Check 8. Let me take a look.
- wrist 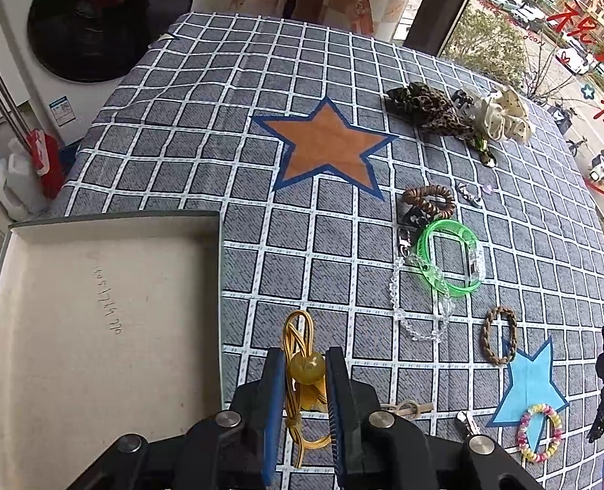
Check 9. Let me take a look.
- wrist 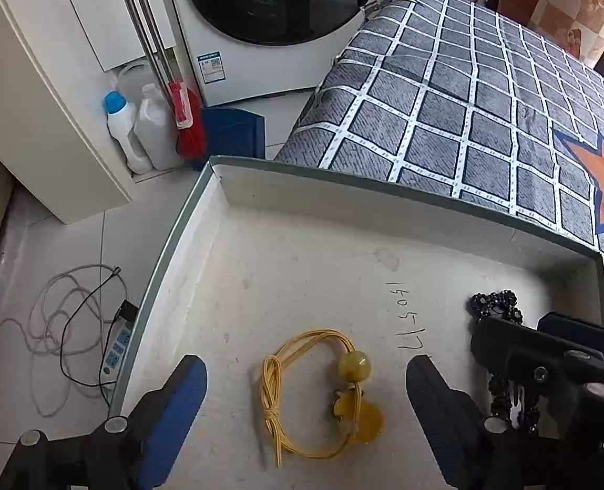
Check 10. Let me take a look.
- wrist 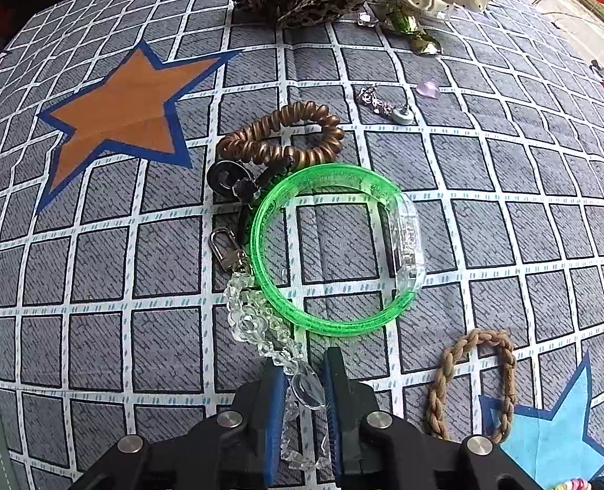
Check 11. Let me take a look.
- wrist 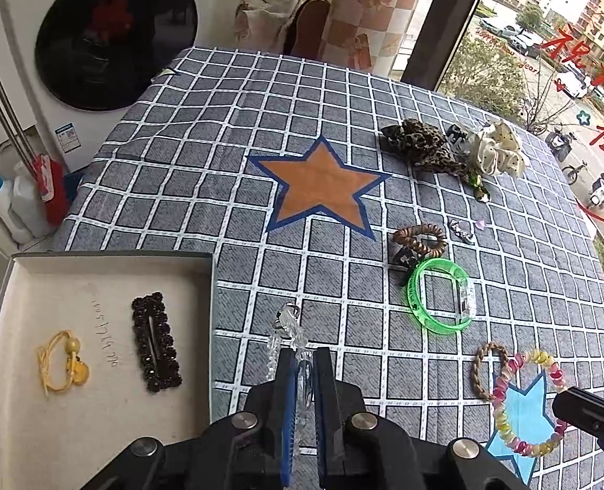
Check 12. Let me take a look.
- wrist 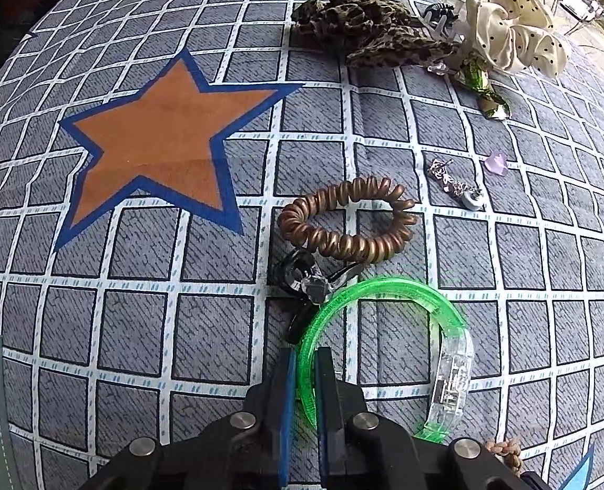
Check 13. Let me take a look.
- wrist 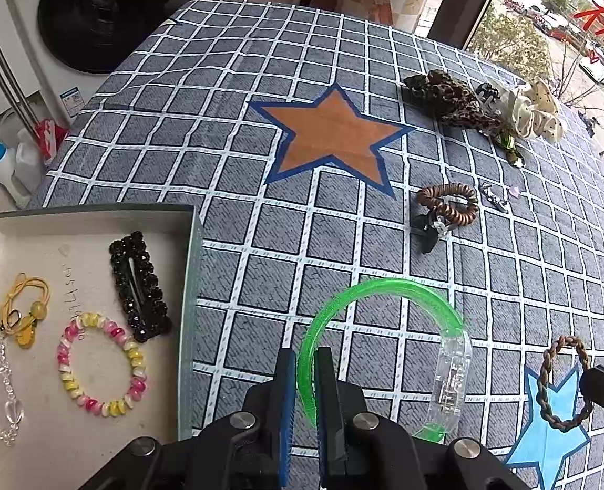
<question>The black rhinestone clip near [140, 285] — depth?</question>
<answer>around 0.199 m</answer>
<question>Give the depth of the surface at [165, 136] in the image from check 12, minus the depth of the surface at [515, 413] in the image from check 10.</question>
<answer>0.050 m</answer>
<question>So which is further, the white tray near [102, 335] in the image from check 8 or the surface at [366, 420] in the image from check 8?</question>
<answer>the white tray near [102, 335] in the image from check 8</answer>
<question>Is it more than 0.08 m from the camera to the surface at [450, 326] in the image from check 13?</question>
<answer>yes</answer>
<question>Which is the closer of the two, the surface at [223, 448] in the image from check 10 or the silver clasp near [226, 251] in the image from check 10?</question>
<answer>the surface at [223, 448] in the image from check 10</answer>
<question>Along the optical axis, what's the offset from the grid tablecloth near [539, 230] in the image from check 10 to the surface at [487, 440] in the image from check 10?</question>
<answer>around -0.094 m</answer>
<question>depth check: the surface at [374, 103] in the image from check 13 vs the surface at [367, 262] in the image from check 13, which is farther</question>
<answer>the surface at [374, 103] in the image from check 13</answer>
